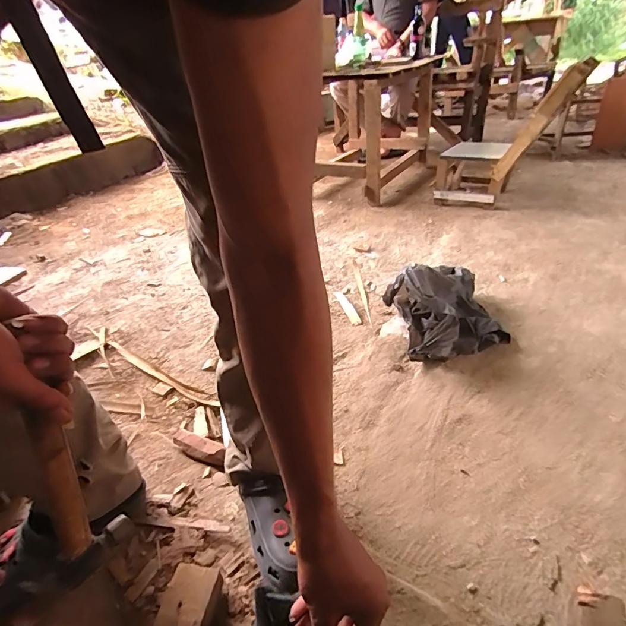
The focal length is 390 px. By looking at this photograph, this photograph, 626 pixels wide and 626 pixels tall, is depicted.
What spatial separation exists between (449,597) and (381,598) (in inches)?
9.93

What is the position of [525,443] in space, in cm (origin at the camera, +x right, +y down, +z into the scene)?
(38.7, 23.8, 70.6)

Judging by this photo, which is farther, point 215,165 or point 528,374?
point 528,374

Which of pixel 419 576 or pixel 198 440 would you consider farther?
pixel 198 440

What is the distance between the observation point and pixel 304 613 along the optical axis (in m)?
0.377

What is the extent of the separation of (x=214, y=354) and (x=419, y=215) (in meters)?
1.102

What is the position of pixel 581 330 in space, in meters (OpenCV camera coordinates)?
(0.667, 0.043, 0.965)

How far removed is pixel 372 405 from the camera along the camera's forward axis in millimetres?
820

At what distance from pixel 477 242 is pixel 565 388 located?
2.323 ft

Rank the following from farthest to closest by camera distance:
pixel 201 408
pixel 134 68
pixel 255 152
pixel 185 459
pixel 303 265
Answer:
1. pixel 201 408
2. pixel 185 459
3. pixel 134 68
4. pixel 303 265
5. pixel 255 152

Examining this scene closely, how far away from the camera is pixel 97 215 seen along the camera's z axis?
6.653ft

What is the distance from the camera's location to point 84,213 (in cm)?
203.5

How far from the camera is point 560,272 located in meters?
1.180

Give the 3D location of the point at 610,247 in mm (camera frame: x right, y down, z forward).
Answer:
(1001, -219, 1309)

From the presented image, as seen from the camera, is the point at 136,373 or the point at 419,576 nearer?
the point at 419,576

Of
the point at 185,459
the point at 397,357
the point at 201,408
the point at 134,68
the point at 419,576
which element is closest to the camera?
the point at 134,68

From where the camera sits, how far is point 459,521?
23.58 inches

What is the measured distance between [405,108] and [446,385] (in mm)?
2003

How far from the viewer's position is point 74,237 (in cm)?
178.7

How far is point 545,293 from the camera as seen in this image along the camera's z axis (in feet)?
3.667

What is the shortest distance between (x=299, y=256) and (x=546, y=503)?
61.3 cm

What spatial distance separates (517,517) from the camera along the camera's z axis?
60.1 cm

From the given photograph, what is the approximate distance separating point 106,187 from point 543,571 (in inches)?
107.59
